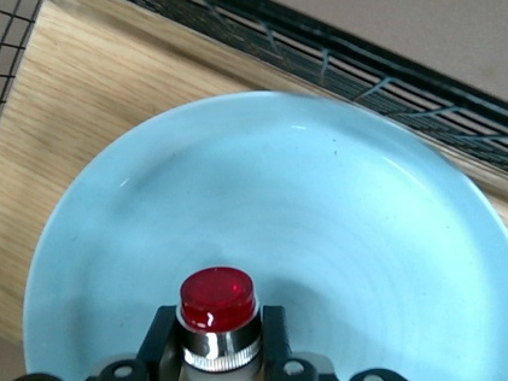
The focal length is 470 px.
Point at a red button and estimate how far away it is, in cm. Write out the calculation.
Pixel: (216, 295)
Edges: (182, 301), (255, 297)
Apparent size = sqrt((255 - 182)**2 + (301 - 297)**2) = 73 px
True size ~ 2.2 cm
Distance from the camera = focal length * true size / apparent size = 470 * 2.2 / 73 = 14.2 cm
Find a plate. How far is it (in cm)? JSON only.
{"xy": [358, 230], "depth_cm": 17.7}
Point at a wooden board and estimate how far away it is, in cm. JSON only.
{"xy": [106, 64], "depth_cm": 18.5}
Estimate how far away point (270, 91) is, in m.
0.176
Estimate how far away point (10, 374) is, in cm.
38.9
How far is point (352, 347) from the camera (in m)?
0.181
